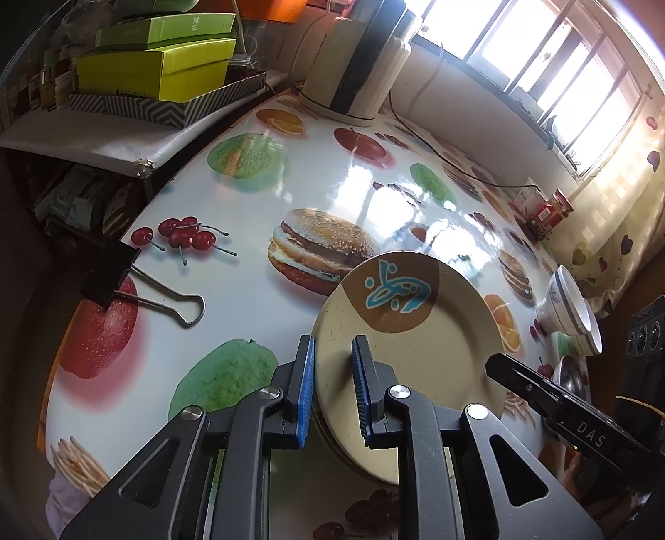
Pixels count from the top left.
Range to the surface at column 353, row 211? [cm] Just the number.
24.2
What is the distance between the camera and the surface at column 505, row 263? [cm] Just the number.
32.0
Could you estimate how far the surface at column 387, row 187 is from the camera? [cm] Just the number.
29.0
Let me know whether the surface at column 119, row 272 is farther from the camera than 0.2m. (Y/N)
N
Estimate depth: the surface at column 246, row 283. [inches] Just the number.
6.5
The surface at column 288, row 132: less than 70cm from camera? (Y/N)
Y
